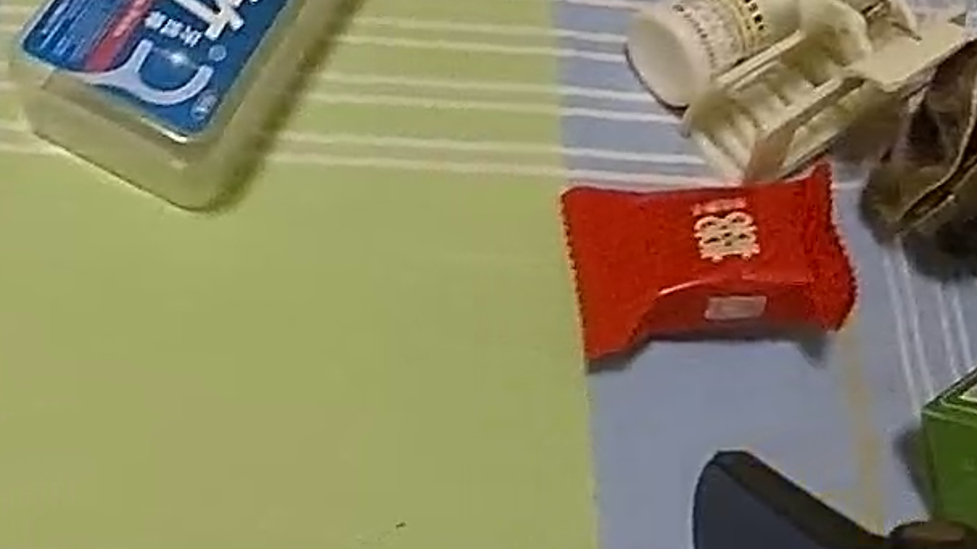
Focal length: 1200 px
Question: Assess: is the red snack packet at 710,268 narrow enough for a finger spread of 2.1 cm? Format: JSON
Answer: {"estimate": false}

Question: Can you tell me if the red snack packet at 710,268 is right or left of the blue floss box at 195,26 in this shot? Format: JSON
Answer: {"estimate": "right"}

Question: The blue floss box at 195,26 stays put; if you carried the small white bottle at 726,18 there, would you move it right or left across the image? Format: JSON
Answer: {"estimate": "left"}

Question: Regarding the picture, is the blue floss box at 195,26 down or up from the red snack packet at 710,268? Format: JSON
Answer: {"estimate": "up"}

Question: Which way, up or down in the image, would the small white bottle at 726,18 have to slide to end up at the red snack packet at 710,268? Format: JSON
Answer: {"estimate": "down"}

